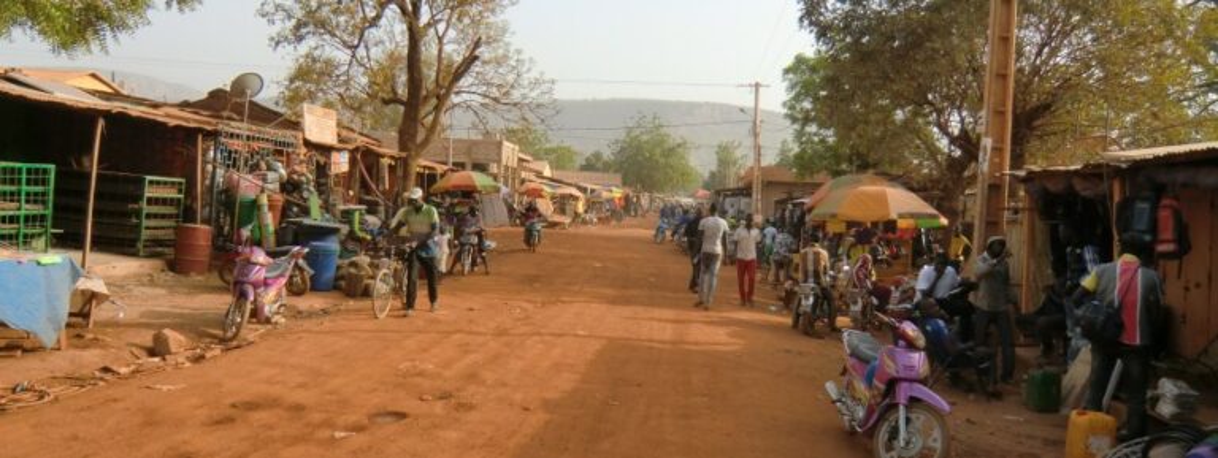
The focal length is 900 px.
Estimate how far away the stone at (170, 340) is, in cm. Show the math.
Opposite edges: (151, 342), (190, 343)
Real size ≈ 36.6 cm
Size in the image = √((190 - 151)² + (343 - 342)²) = 39 px
Depth = focal length · real size / size in the image = 900 · 36.6 / 39 = 844.6 cm
